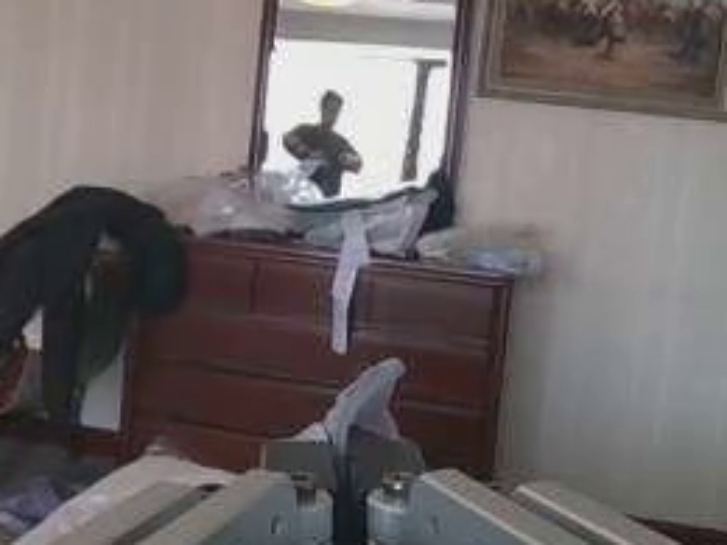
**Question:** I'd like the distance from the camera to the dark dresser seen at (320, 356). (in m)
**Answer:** Depth: 3.33 m.

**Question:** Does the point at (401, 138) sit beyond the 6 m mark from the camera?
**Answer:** No

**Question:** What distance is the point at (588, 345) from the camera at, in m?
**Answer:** 3.69 m.

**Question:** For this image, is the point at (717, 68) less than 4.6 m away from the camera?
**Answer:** Yes

